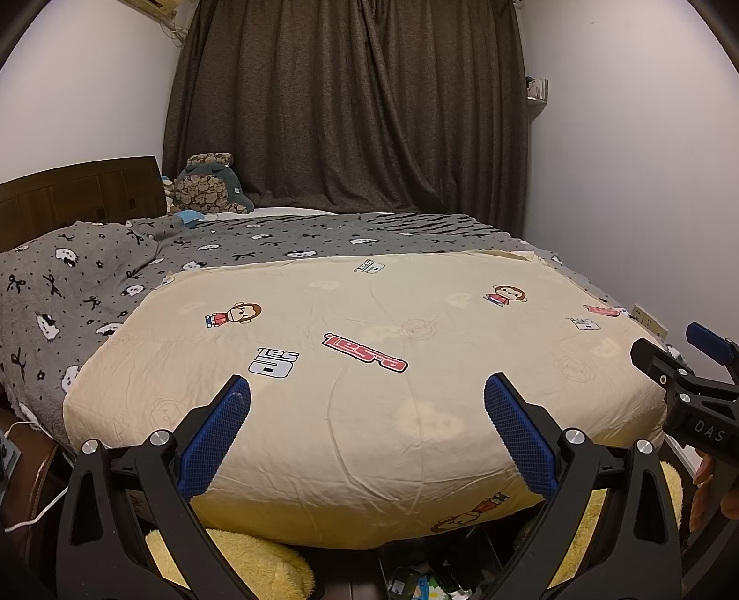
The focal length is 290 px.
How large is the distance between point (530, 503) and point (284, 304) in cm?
61.3

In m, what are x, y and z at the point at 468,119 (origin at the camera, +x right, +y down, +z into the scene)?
(0.659, -1.201, 1.570)

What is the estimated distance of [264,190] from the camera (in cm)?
173.1

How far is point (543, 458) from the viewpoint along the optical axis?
62 millimetres

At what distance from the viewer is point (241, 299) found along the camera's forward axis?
596 millimetres

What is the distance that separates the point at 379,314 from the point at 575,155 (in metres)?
1.772

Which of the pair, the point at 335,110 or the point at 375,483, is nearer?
the point at 375,483

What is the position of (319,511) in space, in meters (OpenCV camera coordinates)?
(-0.058, 0.246, 0.265)

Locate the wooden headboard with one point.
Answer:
(64,191)

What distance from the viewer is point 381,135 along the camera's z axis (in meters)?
1.559

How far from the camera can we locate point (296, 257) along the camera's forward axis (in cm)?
83.2

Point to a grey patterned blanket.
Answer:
(88,285)

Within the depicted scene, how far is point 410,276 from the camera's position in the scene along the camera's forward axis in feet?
2.328

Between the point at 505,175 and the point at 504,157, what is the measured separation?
0.132 m

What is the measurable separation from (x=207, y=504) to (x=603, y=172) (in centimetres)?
203.0

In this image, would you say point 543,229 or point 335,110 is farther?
point 543,229

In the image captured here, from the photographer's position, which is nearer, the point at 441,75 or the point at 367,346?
the point at 367,346

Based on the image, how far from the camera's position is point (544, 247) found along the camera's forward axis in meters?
1.791

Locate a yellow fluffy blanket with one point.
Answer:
(256,560)

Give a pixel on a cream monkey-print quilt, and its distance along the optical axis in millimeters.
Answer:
(368,322), 515 millimeters

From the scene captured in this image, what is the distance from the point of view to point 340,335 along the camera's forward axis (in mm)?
475
